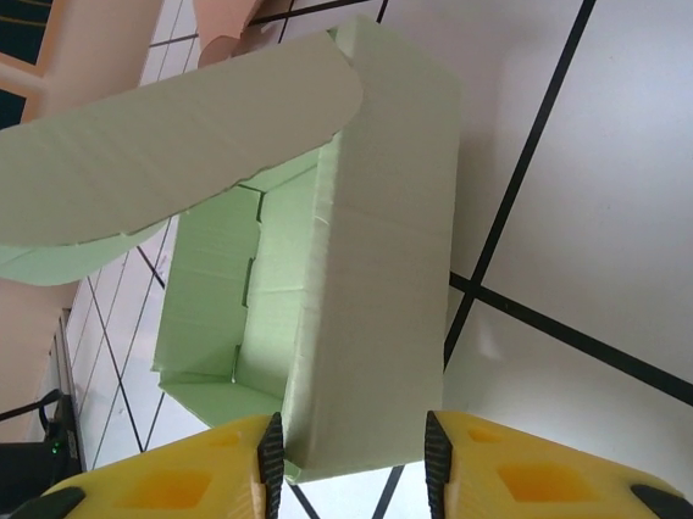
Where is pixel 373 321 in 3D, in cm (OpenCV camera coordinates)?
(0.6, 1.4, 10.8)

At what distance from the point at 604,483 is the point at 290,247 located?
0.510 feet

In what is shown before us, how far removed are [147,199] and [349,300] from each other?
0.148ft

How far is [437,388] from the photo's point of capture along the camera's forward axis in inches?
4.73

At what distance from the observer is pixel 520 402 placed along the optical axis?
4.78 inches

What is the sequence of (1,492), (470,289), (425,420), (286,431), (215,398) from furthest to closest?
1. (1,492)
2. (215,398)
3. (470,289)
4. (425,420)
5. (286,431)

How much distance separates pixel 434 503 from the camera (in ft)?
0.286

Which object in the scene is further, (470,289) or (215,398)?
(215,398)

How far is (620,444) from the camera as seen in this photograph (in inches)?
4.00

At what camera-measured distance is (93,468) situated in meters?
0.414

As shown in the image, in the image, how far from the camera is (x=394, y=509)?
145 millimetres

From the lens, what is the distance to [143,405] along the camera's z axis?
34.5cm

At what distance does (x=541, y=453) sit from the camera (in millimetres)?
71

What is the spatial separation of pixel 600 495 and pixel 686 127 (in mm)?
84

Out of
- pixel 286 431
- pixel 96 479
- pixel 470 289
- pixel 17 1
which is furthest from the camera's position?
pixel 17 1

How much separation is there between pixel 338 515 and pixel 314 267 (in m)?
0.106

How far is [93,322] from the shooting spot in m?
0.531

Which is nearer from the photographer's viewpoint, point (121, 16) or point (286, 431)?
point (286, 431)

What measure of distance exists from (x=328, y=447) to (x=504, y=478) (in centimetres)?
3.9

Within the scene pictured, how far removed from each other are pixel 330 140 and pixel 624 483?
0.080 meters

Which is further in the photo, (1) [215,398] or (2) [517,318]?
(1) [215,398]

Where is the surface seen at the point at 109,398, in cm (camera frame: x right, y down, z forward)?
(-20.8, 12.2, 41.7)

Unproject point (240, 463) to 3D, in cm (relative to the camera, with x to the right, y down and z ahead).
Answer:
(-1.5, 3.0, 7.0)
